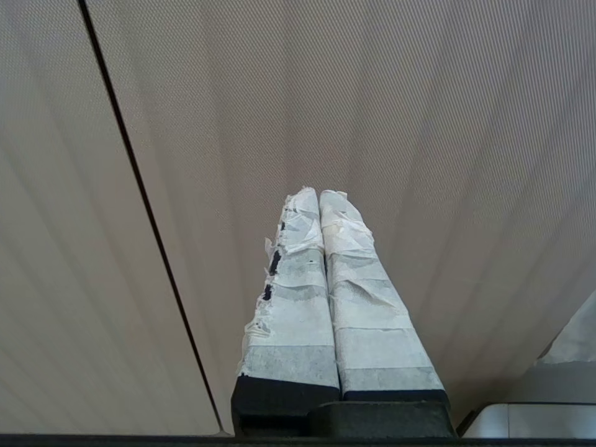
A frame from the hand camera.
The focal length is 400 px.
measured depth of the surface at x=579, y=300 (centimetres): 41.6
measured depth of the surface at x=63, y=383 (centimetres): 49.9
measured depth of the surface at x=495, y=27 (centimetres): 23.3
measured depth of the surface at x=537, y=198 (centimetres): 32.0
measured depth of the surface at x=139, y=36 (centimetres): 22.9
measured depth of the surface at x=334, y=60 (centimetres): 24.2
